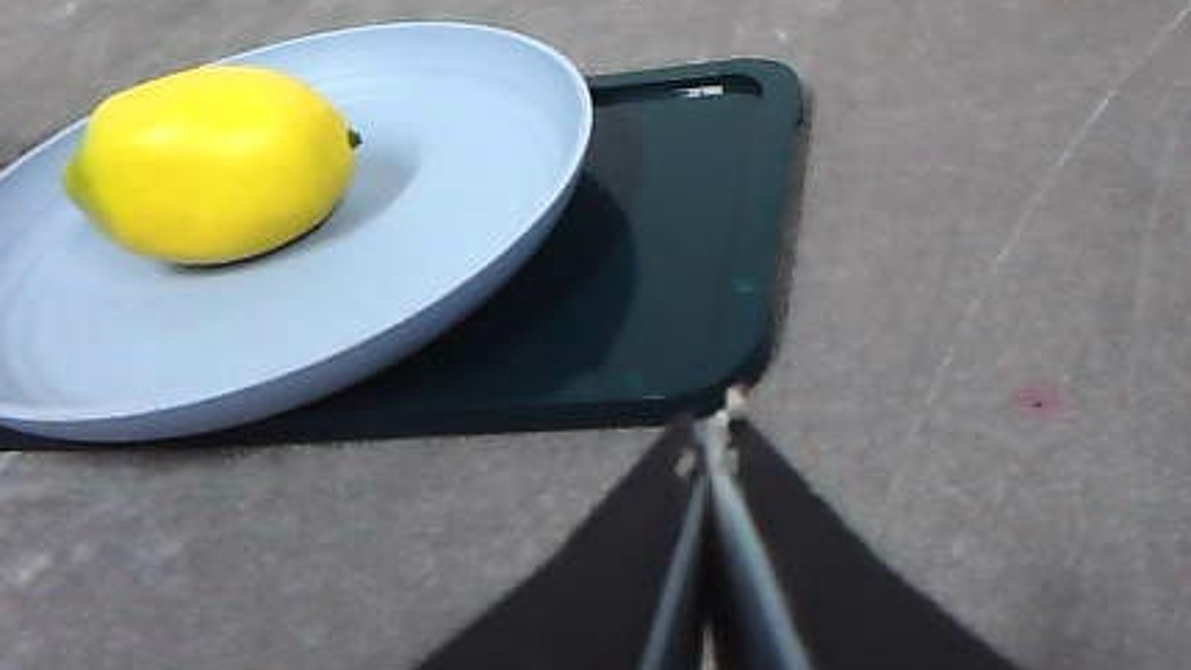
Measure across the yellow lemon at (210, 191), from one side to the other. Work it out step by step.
Real size ≈ 5.7 cm
Edge pixels: (210, 67), (210, 264)
Size in pixels = 264 - 67 = 197 px
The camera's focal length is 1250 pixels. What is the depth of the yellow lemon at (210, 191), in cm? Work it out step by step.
Distance = focal length · real size / size in pixels = 1250 · 5.7 / 197 = 36.2 cm
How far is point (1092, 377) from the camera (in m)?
0.29
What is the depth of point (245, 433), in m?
0.33
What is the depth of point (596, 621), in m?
0.09
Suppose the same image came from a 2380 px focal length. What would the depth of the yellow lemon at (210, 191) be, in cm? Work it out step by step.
Distance = focal length · real size / size in pixels = 2380 · 5.7 / 197 = 68.9 cm
